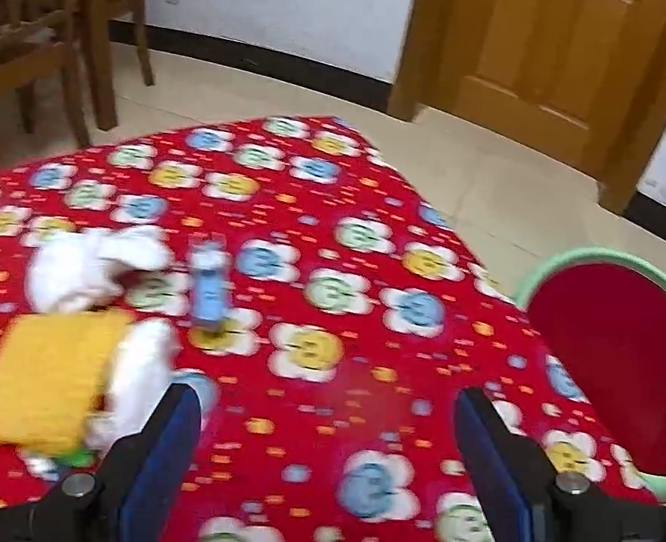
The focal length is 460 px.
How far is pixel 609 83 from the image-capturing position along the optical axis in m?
1.390

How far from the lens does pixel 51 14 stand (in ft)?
2.955

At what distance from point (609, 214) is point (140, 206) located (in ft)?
5.402

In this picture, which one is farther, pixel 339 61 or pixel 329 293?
pixel 339 61

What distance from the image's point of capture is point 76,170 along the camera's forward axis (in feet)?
1.115

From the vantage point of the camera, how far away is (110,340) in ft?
0.656

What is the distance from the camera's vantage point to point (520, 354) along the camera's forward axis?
264 millimetres

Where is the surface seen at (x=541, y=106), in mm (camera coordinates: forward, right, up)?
(1580, 807, 639)

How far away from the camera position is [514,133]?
66.80 inches

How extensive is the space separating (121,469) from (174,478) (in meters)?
0.018

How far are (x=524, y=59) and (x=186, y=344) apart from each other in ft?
5.620

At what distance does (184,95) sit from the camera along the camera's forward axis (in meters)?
1.639

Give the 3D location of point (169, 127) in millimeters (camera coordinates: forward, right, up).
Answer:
(1468, -565, 495)

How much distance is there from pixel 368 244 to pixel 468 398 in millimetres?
221

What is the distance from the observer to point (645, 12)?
115.5 cm

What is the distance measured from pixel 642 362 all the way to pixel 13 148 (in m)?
1.778

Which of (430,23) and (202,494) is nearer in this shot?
(202,494)

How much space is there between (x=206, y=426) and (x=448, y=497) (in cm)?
12.2

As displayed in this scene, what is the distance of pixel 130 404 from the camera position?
18.3cm

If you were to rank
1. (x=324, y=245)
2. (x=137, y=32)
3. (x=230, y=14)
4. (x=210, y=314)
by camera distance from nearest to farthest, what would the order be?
(x=210, y=314), (x=324, y=245), (x=137, y=32), (x=230, y=14)

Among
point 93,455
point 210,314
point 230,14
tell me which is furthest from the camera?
point 230,14

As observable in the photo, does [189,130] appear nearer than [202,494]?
No

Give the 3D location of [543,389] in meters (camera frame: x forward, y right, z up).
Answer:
(0.247, 0.125, -0.070)
